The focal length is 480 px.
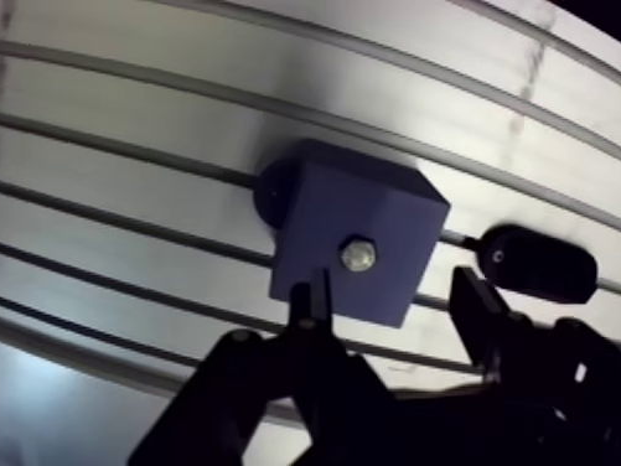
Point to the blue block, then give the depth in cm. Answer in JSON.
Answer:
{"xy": [337, 205], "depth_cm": 22.9}

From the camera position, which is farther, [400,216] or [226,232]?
[226,232]

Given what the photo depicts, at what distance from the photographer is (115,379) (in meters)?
0.343

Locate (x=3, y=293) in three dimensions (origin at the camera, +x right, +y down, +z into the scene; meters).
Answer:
(-0.249, 0.048, 0.326)

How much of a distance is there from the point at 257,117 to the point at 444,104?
0.115 m

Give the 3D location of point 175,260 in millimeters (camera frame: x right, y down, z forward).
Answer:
(-92, 19, 316)

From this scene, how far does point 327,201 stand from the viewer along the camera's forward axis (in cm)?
22.8

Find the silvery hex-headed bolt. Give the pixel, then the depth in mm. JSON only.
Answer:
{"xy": [358, 257], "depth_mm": 235}

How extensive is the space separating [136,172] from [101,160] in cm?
2.7

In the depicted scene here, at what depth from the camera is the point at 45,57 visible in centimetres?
26.6

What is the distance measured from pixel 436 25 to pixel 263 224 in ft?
0.547

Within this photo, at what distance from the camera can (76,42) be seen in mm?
259

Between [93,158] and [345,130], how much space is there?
0.165 m

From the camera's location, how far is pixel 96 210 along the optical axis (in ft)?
1.009

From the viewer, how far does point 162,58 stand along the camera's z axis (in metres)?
0.265

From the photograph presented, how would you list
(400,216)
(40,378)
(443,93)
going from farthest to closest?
(40,378) > (443,93) > (400,216)

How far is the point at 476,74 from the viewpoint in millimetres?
271

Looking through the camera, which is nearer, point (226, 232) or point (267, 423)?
point (226, 232)

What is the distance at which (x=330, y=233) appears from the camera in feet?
0.767
